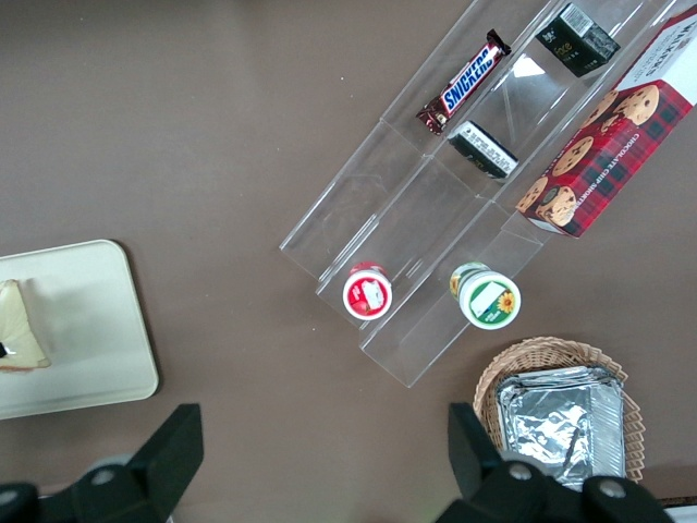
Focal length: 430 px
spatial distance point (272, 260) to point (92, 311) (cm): 29
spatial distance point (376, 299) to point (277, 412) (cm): 35
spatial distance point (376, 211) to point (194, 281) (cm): 29
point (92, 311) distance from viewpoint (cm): 66
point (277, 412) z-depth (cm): 68
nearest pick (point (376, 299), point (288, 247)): point (376, 299)
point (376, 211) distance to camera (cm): 61
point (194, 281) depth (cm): 65
